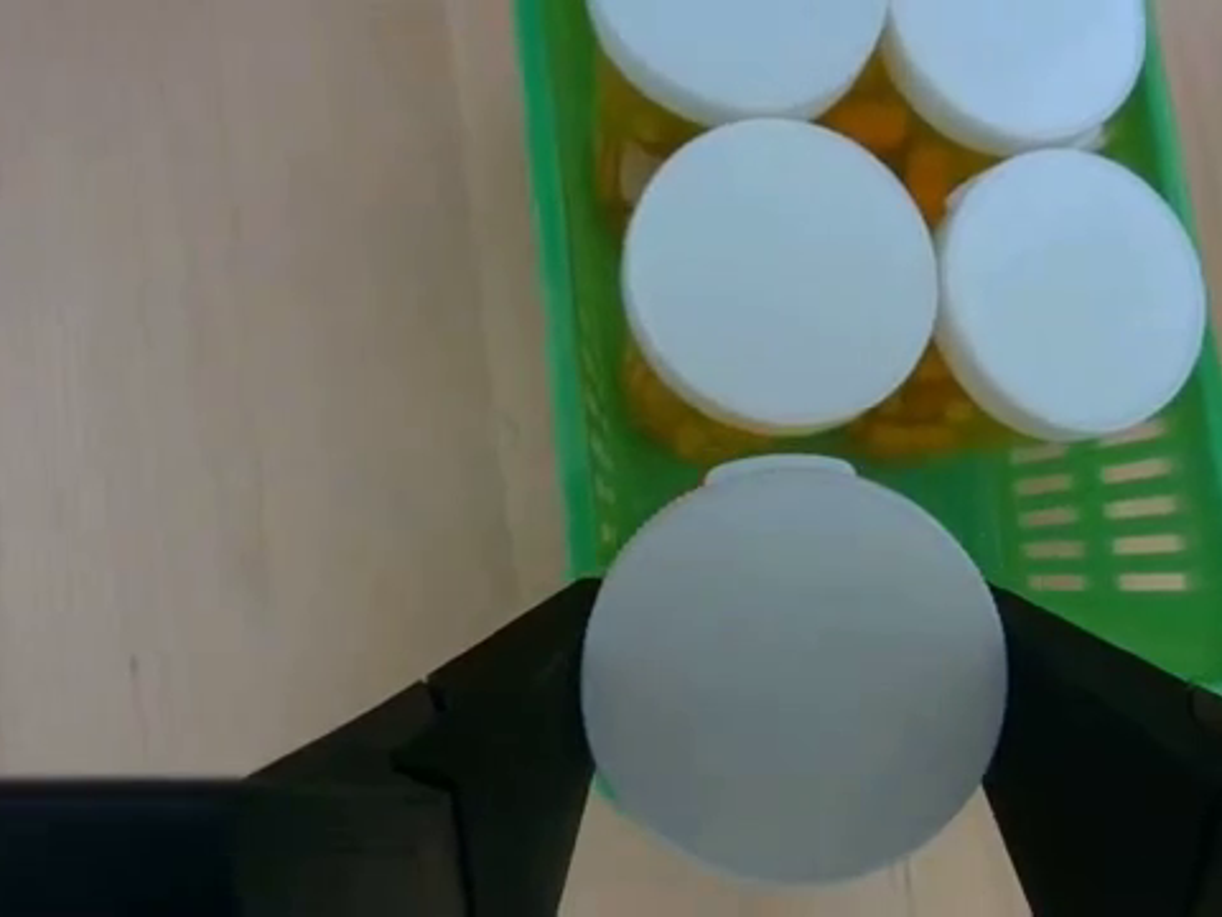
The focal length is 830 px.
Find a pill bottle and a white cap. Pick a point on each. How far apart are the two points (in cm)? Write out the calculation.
Pill bottle: pixel (1073, 294), depth ≈ 12.5 cm
White cap: pixel (780, 250), depth ≈ 11.8 cm
Offset across the image ≈ 4.5 cm
Depth offset = 12.5 - 11.8 = 0.7 cm
Distance = sqrt(offset across the image^2 + depth offset^2) = sqrt(4.5^2 + 0.7^2) = 4.6 cm
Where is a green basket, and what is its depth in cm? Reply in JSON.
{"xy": [1101, 523], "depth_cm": 16.1}
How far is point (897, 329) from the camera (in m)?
0.121
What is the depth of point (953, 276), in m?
0.123
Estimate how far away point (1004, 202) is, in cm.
12.5
